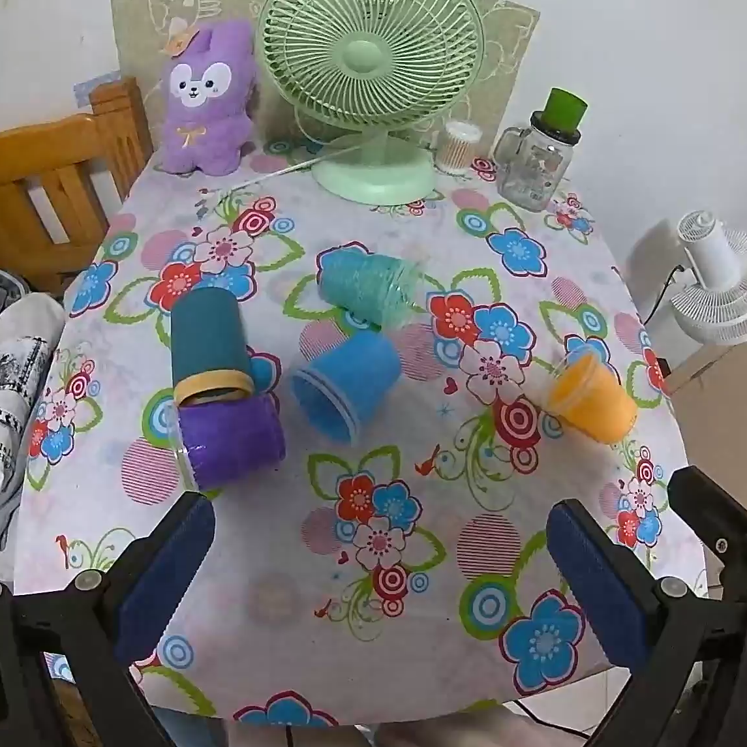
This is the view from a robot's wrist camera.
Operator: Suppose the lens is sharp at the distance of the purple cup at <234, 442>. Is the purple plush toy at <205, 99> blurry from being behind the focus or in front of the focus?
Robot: Behind the focus
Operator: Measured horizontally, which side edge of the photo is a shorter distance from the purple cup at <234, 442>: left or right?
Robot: Left
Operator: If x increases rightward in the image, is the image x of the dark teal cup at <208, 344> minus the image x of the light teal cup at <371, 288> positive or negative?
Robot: Negative
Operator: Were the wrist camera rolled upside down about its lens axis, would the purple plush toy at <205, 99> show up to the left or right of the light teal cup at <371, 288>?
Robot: Right
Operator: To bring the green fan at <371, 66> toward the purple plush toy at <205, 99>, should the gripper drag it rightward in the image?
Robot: No
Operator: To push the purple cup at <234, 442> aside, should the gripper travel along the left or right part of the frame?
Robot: Left
